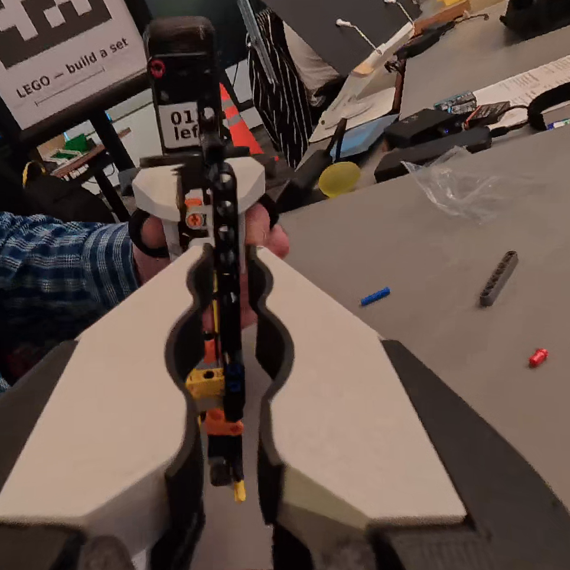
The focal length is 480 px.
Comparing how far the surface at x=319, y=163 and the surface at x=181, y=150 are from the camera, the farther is the surface at x=319, y=163.
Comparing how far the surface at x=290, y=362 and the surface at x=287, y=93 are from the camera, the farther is the surface at x=287, y=93.
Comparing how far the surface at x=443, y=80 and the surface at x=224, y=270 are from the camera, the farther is the surface at x=443, y=80.
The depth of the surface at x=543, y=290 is 32.3 centimetres.
